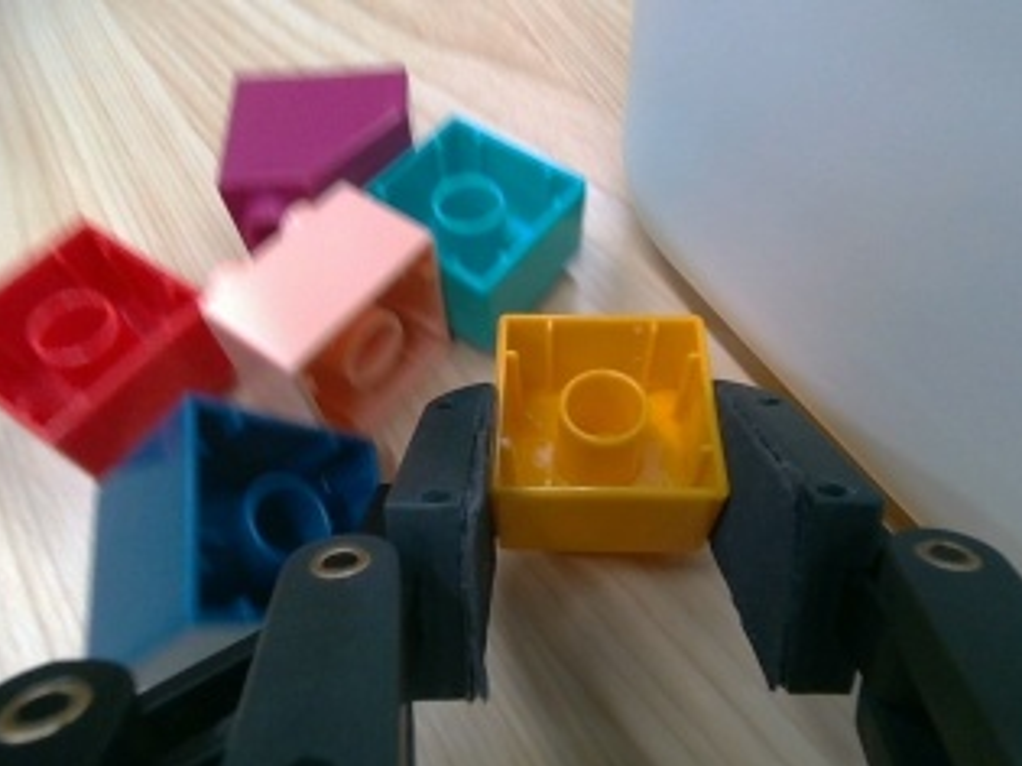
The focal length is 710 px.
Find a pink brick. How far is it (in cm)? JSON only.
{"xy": [329, 300], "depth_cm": 10.4}
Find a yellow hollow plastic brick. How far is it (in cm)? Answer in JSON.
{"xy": [605, 426], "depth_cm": 9.6}
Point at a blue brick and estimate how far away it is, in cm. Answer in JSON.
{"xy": [225, 524], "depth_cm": 9.3}
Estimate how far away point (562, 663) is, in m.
0.108
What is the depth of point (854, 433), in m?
0.111
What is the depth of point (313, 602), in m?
0.061
